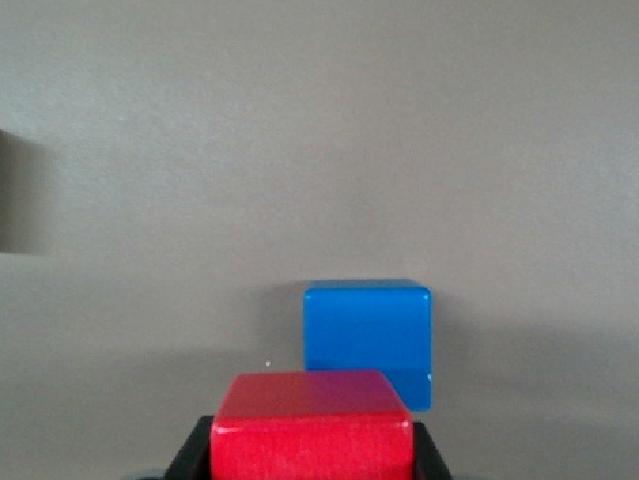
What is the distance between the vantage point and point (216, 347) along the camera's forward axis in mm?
252

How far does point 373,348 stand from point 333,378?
0.03 m

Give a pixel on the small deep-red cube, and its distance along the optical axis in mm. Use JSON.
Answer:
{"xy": [310, 473], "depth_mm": 137}

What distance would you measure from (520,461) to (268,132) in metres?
0.20

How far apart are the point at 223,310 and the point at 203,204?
0.05m

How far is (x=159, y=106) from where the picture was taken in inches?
9.91

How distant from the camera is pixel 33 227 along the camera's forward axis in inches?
9.98

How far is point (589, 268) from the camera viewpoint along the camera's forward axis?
0.813 feet

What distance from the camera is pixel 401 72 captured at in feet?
0.82

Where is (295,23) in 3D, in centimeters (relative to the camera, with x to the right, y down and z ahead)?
(-1.1, -10.1, 25.0)

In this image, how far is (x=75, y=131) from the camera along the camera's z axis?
0.829 ft

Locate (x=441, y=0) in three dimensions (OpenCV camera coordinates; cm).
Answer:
(5.8, -11.3, 24.8)

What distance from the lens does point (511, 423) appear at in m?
0.25

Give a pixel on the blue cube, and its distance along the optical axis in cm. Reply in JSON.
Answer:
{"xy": [366, 340], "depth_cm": 20.8}

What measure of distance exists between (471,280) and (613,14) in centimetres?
14.6

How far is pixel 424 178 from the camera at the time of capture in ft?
0.82
